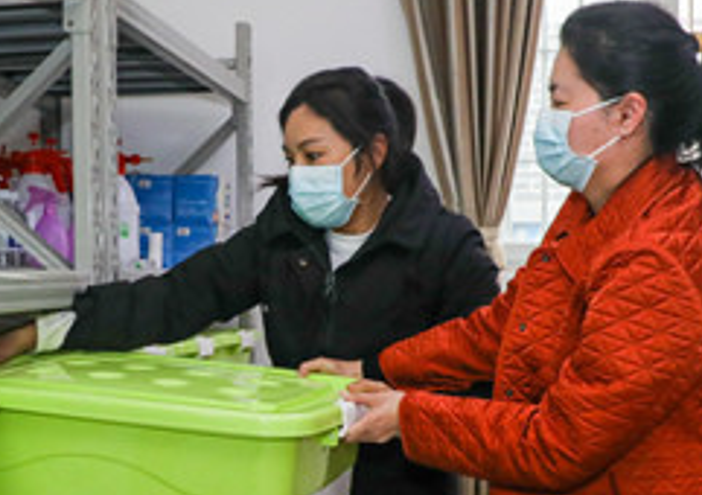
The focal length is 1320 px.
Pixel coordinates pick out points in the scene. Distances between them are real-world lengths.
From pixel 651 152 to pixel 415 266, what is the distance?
0.50 m

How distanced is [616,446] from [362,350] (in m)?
0.60

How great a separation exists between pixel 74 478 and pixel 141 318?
0.52 m

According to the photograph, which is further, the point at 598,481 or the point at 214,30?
the point at 214,30

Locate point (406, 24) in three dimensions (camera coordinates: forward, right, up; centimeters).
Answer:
(389, 15, 64)

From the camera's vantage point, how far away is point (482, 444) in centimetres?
171

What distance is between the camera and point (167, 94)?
11.9 ft

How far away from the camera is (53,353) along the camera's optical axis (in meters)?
1.86

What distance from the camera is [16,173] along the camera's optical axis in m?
2.41

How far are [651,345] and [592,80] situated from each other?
37 cm

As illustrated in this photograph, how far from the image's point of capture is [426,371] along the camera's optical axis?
205 cm

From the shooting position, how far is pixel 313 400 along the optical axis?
1.54 m

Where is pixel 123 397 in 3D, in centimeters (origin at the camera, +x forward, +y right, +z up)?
(145, -25, -17)

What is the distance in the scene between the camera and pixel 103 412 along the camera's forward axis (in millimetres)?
1452

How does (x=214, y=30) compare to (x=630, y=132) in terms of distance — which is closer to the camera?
(x=630, y=132)

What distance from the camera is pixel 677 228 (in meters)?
1.65

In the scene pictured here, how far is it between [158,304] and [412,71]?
2.04 meters

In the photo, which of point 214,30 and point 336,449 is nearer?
point 336,449

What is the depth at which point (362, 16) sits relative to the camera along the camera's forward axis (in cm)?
390

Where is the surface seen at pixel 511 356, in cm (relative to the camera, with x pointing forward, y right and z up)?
(182, 21, -15)

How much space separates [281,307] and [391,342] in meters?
0.20
